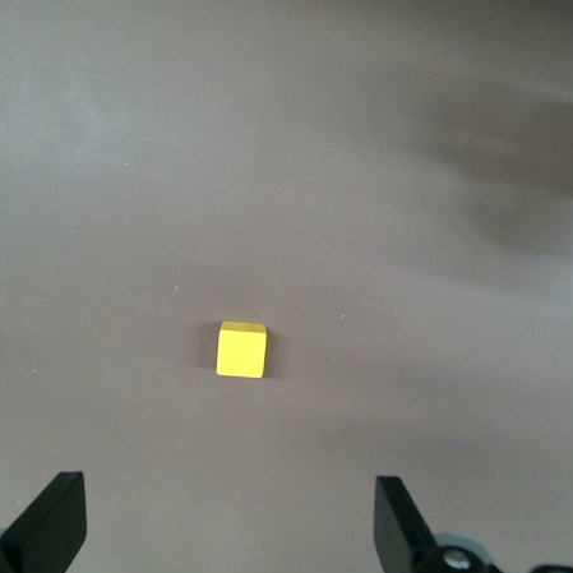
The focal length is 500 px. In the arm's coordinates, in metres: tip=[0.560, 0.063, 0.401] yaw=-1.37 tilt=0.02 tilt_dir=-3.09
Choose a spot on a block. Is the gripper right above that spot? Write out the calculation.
Block: at (240, 351)
Spot straight below the gripper: (255, 312)
Gap right in the picture ≈ -0.015 m
Gap up in the picture ≈ -0.035 m
Picture right, in the arm's axes = (cos(yaw), sin(yaw)) = (cos(-1.37), sin(-1.37)) = (0.199, -0.980)
Picture up, in the arm's axes = (-sin(yaw), cos(yaw)) = (0.980, 0.199)
Move = gap right · picture right + gap up · picture up = -0.015 · (0.199, -0.980) + (-0.035) · (0.980, 0.199) = (-0.037, 0.008) m
New position = tip + move = (0.560, 0.063) + (-0.037, 0.008) = (0.523, 0.071) m
Length of the move = √((-0.037)² + 0.008²) = 0.038 m
Lined up (within 0.02 m)? 0.038 ≥ 0.02, so no
